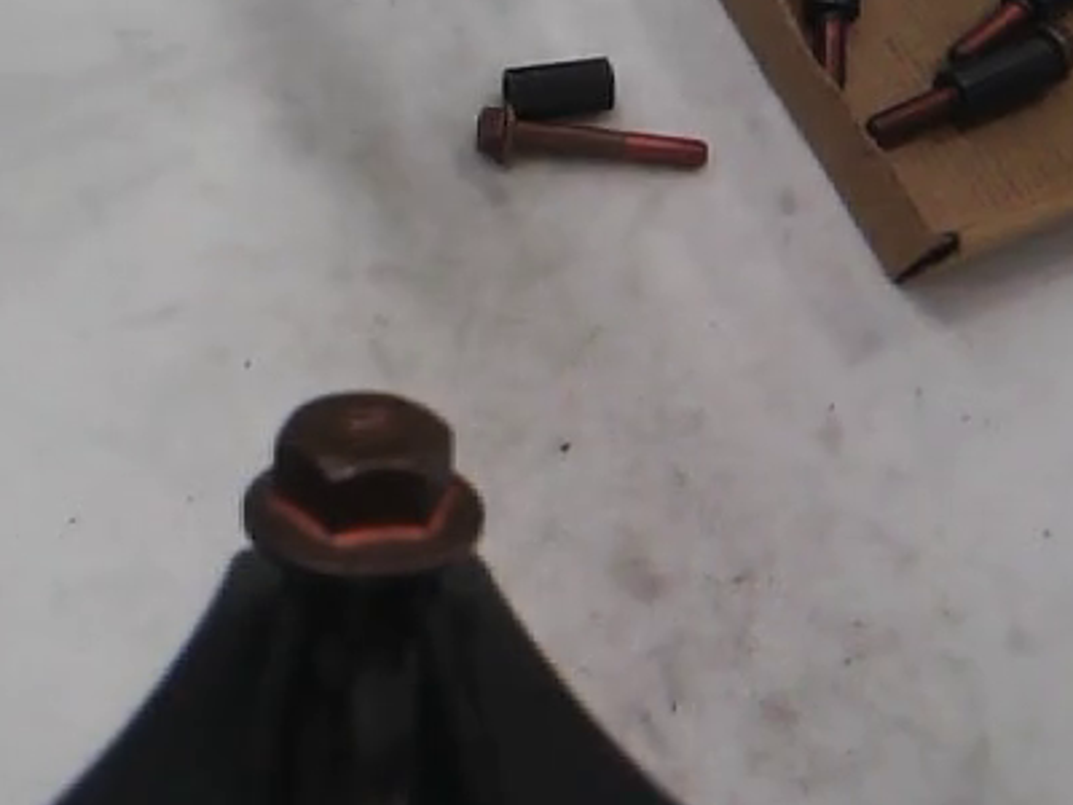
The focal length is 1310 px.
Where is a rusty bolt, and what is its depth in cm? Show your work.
Pixel: (358, 500)
Edge pixels: (253, 485), (470, 485)
Apparent size = 470 - 253 = 217 px
True size ~ 1.8 cm
Depth = focal length * true size / apparent size = 1310 * 1.8 / 217 = 10.9 cm
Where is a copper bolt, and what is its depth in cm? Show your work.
Pixel: (502, 132)
Edge pixels: (478, 135), (690, 138)
Apparent size = sqrt((690 - 478)**2 + (138 - 135)**2) = 212 px
True size ~ 6.9 cm
Depth = focal length * true size / apparent size = 1310 * 6.9 / 212 = 42.6 cm
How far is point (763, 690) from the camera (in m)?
0.370
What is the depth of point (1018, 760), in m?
0.365
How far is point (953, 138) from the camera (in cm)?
43.1
